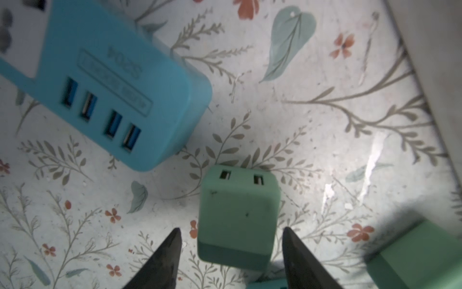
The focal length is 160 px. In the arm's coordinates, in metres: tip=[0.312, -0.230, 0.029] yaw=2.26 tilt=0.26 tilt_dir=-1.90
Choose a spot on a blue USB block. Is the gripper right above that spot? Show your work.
Blue USB block: pixel (100, 82)
Going straight down, the gripper lands at: (230, 238)
Offset right in the image ≈ -0.050 m
Offset up in the image ≈ 0.079 m
Image right, in the arm's axes = (cos(yaw), sin(yaw)) = (cos(2.26), sin(2.26)) = (-0.636, 0.772)
Image up, in the arm's axes = (-sin(yaw), cos(yaw)) = (-0.772, -0.636)
Move = offset right × image right + offset up × image up = -0.050 × (-0.636, 0.772) + 0.079 × (-0.772, -0.636) = (-0.029, -0.089) m
New position = tip + move = (0.312, -0.230) + (-0.029, -0.089) = (0.283, -0.319) m
Length of the move = √((-0.029)² + (-0.089)²) = 0.094 m
Lined up (within 0.02 m)? 0.094 ≥ 0.02, so no
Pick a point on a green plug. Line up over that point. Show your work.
Green plug: pixel (237, 214)
Going straight down, the gripper lands at: (230, 238)
Offset right in the image ≈ 0.005 m
Offset up in the image ≈ 0.022 m
Image right, in the arm's axes = (cos(yaw), sin(yaw)) = (cos(2.26), sin(2.26)) = (-0.636, 0.772)
Image up, in the arm's axes = (-sin(yaw), cos(yaw)) = (-0.772, -0.636)
Move = offset right × image right + offset up × image up = 0.005 × (-0.636, 0.772) + 0.022 × (-0.772, -0.636) = (-0.020, -0.010) m
New position = tip + move = (0.312, -0.230) + (-0.020, -0.010) = (0.292, -0.240) m
Length of the move = √((-0.020)² + (-0.010)²) = 0.022 m
Lined up already (within 0.02 m)? 0.022 ≥ 0.02, so no
